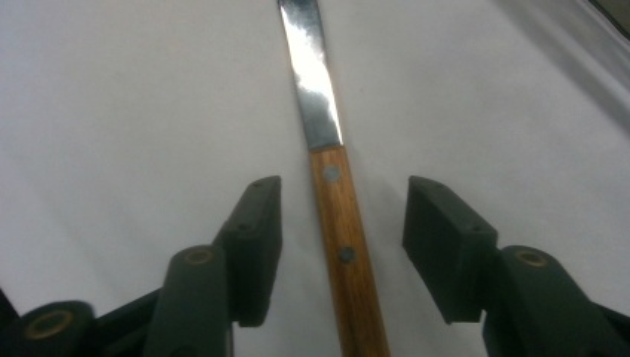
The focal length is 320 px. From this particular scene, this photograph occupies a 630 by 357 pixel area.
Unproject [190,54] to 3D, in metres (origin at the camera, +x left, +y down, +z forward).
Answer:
(0.050, -0.050, 0.130)

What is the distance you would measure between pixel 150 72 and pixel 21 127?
2.27 inches

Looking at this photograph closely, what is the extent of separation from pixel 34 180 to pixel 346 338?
0.442 feet

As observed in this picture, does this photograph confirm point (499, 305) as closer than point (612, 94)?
Yes

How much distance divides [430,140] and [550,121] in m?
0.04

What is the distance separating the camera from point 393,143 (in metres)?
0.12

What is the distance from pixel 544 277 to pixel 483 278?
0.01m

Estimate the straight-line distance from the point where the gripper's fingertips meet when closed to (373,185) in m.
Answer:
0.02

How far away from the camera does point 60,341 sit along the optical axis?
0.05 m

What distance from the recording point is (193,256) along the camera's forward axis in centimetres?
6.5

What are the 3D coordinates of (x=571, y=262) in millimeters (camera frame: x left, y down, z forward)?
(-91, 30, 114)

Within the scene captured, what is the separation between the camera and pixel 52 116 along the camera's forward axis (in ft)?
0.43

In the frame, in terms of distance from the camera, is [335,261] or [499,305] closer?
[499,305]

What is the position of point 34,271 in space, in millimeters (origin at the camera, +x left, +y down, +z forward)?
(108, 36, 124)

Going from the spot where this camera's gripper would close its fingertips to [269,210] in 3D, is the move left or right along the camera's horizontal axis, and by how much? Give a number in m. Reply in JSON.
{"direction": "left", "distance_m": 0.020}

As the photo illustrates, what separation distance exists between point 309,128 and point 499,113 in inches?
2.81

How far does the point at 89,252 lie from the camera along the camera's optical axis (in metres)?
0.12

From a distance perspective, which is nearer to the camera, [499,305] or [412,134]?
[499,305]

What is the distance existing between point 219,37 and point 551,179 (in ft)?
0.45

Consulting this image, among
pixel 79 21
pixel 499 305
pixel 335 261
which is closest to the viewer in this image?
pixel 499 305

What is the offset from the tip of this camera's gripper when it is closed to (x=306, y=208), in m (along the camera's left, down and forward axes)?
(0.012, 0.005, 0.009)

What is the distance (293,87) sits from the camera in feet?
0.41

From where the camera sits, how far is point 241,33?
0.13 meters

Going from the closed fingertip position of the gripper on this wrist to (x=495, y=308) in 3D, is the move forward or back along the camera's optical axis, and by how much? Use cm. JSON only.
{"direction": "back", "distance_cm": 4.8}

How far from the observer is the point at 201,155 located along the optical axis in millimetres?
126

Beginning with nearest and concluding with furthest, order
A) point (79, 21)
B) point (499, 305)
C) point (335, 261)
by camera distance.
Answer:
1. point (499, 305)
2. point (335, 261)
3. point (79, 21)

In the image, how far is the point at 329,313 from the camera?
0.384ft
